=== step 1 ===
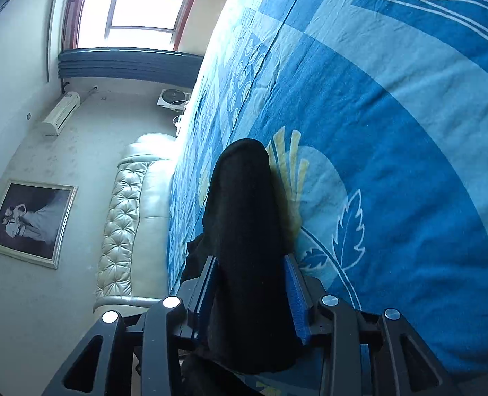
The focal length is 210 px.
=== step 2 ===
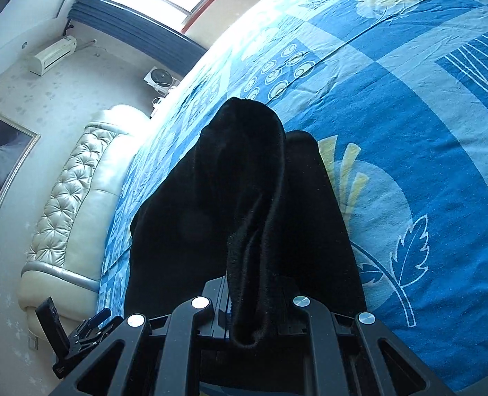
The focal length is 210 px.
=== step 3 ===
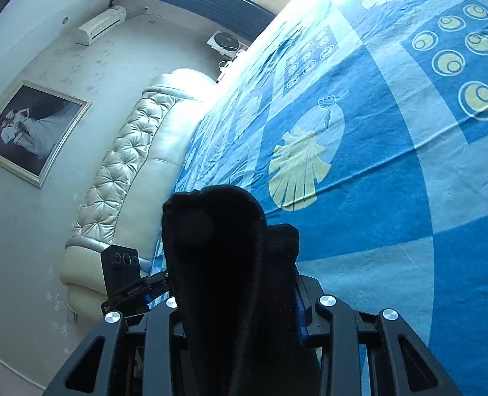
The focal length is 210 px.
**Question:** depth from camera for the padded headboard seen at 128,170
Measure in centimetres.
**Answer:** 120.7 cm.

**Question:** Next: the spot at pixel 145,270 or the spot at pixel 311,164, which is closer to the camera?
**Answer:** The spot at pixel 311,164.

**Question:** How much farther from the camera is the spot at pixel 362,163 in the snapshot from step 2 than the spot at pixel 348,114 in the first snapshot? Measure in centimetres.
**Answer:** 2.8 cm.

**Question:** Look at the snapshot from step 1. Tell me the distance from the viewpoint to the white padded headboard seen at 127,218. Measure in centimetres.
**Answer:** 147.9 cm.

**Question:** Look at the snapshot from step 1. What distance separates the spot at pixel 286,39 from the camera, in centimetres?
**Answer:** 17.5 cm.

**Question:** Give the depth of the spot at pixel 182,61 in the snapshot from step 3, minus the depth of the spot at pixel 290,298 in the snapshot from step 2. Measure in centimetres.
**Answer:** 196.3 cm.

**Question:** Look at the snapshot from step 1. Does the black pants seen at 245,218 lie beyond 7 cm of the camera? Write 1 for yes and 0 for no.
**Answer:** 1

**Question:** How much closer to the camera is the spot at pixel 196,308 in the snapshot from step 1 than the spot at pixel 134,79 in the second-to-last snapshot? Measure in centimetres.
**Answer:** 230.3 cm.

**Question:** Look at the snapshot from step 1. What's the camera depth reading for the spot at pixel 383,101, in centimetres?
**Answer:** 7.7 cm.

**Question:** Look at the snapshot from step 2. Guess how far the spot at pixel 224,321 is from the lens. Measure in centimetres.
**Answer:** 7.0 cm.

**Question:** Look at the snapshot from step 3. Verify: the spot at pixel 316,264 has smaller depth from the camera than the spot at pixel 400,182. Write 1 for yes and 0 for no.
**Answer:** 0

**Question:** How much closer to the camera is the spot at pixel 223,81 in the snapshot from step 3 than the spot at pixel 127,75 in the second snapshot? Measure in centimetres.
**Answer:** 79.9 cm.

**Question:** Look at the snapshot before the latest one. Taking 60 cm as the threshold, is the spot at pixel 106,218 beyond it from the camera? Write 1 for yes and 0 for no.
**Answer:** 1

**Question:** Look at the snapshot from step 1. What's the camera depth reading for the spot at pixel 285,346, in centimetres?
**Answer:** 9.9 cm.

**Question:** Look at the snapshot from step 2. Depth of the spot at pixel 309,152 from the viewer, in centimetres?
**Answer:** 13.5 cm.

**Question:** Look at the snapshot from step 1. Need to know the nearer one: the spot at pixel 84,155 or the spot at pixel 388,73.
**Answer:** The spot at pixel 388,73.

